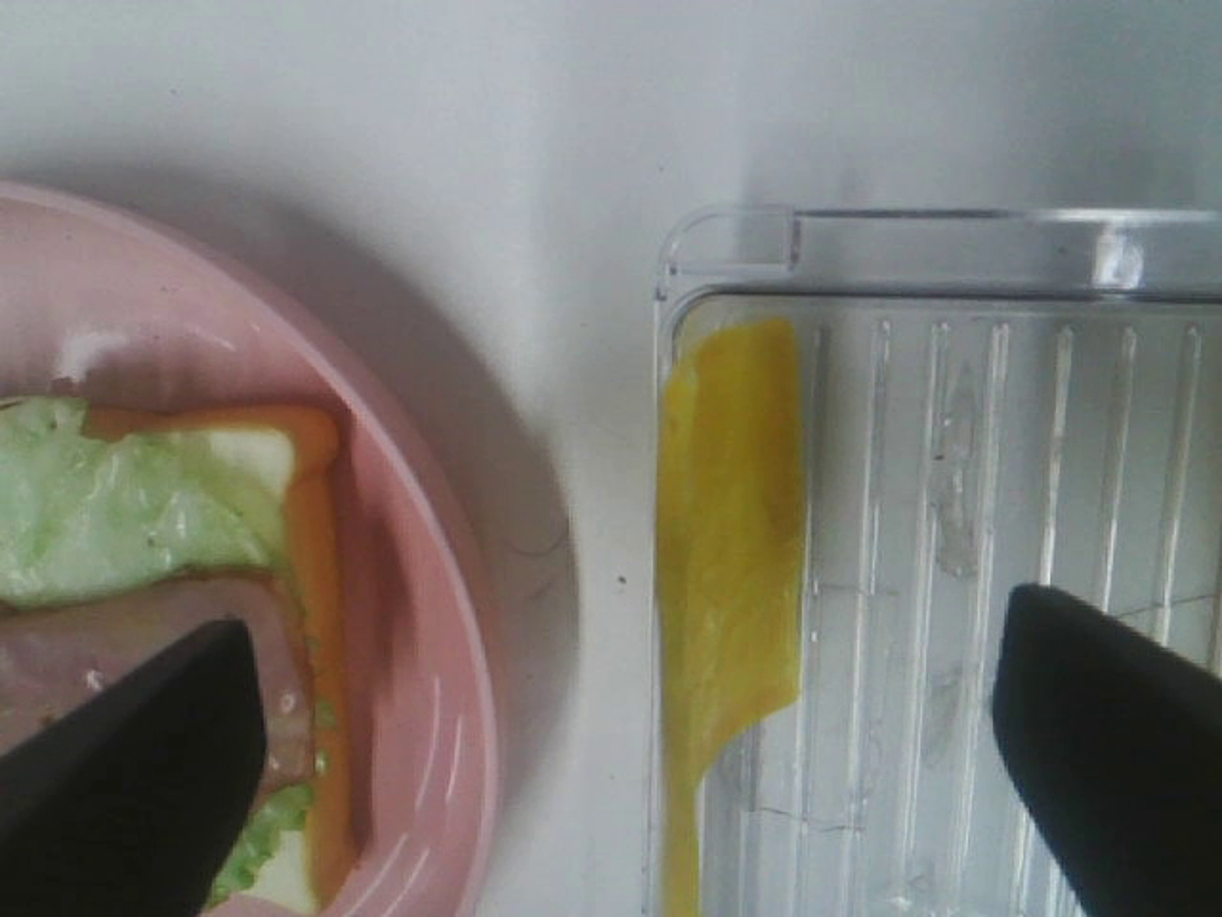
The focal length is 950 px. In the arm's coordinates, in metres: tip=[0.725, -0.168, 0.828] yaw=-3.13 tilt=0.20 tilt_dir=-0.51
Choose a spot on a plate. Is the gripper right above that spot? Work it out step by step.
Plate: at (121, 314)
Spot straight below the gripper: (632, 601)
Gap right in the picture: about -0.118 m
Gap up in the picture: about 0.028 m
Picture right, in the arm's axes = (cos(yaw), sin(yaw)) = (cos(-3.13), sin(-3.13)) = (-1.000, -0.012)
Picture up, in the arm's axes = (-sin(yaw), cos(yaw)) = (0.012, -1.000)
Move = gap right * picture right + gap up * picture up = -0.118 * (-1.000, -0.012) + 0.028 * (0.012, -1.000) = (0.118, -0.027) m
Target = tip + move = (0.725, -0.168) + (0.118, -0.027) = (0.843, -0.195) m
Distance to move = sqrt(0.118^2 + (-0.027)^2) = 0.121 m
Lined up (within 0.02 m)? 0.121 >= 0.02, so no
